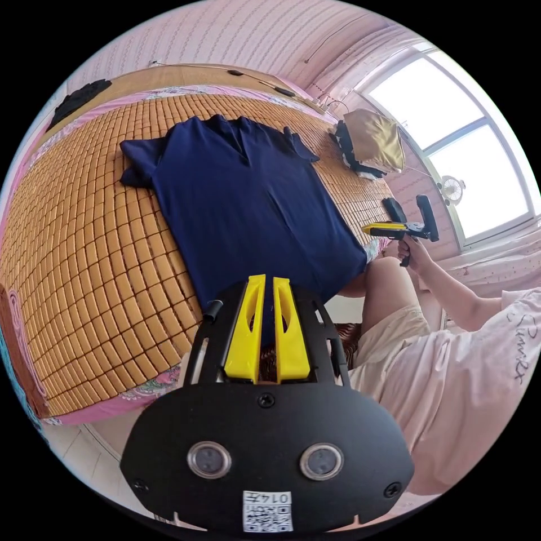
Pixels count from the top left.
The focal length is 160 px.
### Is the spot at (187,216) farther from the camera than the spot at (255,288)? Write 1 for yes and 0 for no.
1

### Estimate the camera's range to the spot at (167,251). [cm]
24.7 centimeters

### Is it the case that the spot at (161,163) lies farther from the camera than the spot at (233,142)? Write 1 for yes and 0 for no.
0

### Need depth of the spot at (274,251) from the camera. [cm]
34.1 centimeters

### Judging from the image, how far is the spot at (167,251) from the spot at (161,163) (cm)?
22.2 centimeters

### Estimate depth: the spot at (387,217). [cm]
74.2 centimeters

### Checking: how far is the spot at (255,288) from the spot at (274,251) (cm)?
24.3 centimeters

